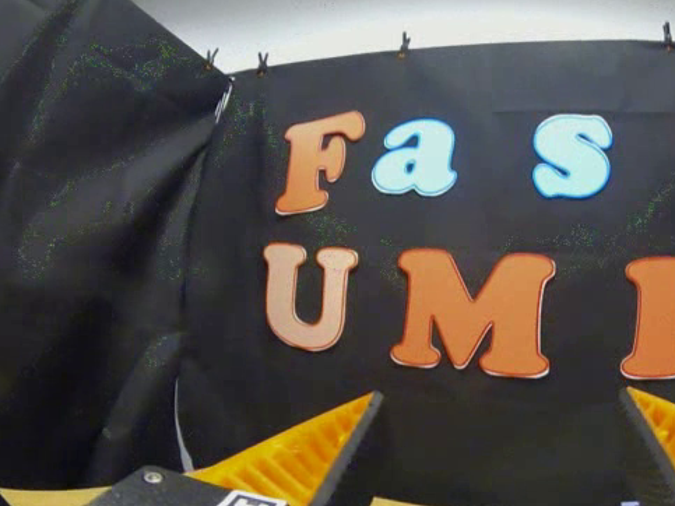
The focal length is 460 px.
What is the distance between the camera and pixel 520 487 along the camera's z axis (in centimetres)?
86.1

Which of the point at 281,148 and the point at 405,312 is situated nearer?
the point at 405,312

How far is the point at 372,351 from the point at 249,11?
2348mm

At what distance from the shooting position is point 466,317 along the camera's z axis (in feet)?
3.337

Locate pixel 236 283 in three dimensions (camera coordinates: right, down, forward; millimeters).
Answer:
(-313, 107, 1386)

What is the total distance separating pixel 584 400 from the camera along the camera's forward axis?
839mm

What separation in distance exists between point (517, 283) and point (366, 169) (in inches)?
22.06

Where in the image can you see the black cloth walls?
(17, 218)

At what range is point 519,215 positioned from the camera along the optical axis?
100.7 centimetres

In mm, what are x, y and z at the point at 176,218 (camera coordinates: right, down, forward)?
(-550, -113, 1478)

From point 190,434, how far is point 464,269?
3.466ft

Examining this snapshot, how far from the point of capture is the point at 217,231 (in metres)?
1.447

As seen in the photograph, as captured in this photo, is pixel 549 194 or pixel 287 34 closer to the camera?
pixel 549 194

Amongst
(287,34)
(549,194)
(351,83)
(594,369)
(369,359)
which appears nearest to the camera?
(594,369)

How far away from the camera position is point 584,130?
0.968 metres

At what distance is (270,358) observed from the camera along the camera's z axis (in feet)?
4.168

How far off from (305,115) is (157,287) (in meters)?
0.795

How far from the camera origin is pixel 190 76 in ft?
5.052
